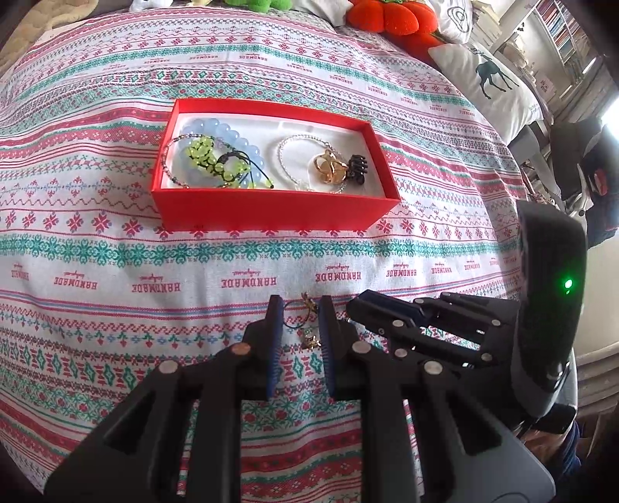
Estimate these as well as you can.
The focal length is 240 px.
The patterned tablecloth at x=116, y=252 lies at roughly 14.0 cm from the camera.
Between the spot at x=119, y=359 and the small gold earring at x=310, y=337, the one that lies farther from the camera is the small gold earring at x=310, y=337.
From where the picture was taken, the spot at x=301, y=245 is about 18.4 cm away.
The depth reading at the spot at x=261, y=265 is 17.1 cm.
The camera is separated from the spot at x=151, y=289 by 14.1 cm.
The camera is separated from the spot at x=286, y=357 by 15.1 cm.
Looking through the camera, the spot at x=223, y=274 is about 16.0 cm away.
